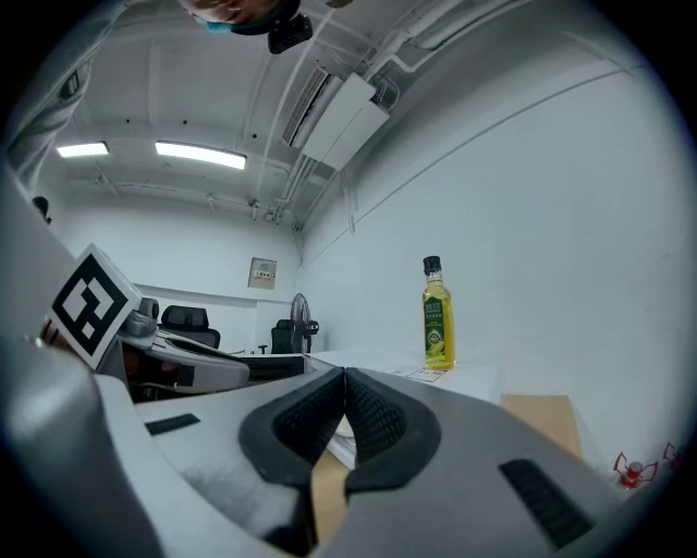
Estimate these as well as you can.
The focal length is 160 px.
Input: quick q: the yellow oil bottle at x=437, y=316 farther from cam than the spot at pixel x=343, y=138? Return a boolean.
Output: false
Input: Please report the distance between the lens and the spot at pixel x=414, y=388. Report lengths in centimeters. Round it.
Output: It's roughly 7 centimeters from the lens.
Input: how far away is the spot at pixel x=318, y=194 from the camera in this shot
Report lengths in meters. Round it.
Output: Around 2.52 meters.
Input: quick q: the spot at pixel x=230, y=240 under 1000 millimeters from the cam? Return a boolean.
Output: false
